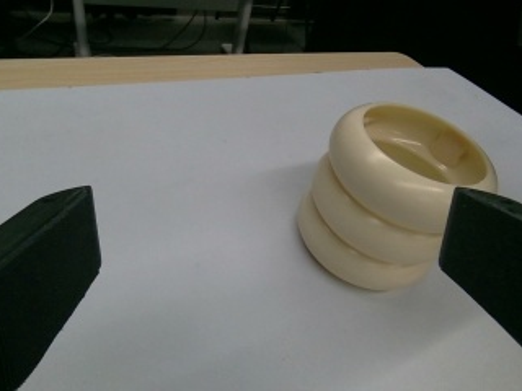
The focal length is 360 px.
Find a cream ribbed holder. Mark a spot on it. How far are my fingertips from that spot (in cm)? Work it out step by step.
Where the fingertips would meet: at (278, 201), depth: about 11.2 cm
Cream ribbed holder: at (387, 197), depth: about 19.2 cm
Forward = object depth - fingertip depth = 19.2 - 11.2 = 8.0 cm
Right of the fingertips: about 6.7 cm
Down from the fingertips: about -0.1 cm
Distance = sqrt(forward^2 + right^2 + down^2) = sqrt(8.0^2 + 6.7^2 + (-0.1)^2) = 10.4 cm
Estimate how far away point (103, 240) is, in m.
0.236
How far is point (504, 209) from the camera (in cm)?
7.6
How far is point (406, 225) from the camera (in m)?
0.197
